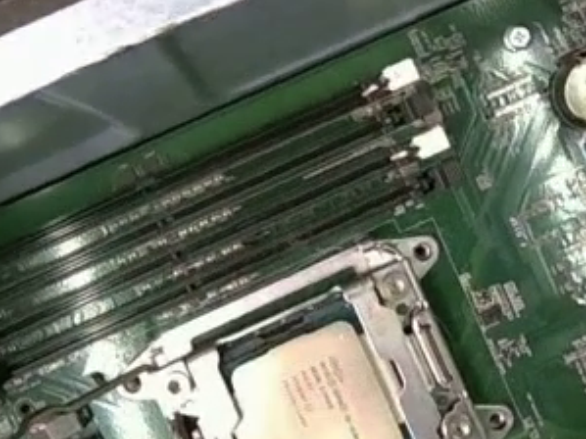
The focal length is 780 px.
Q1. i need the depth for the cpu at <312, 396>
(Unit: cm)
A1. 22.4 centimeters.

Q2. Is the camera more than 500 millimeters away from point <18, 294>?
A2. No.

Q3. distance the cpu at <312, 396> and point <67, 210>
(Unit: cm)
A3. 8.9 centimeters.

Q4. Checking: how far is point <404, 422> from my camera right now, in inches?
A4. 8.9 inches.

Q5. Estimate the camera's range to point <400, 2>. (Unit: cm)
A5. 19.8 centimeters.

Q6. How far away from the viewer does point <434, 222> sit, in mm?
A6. 231 millimeters.

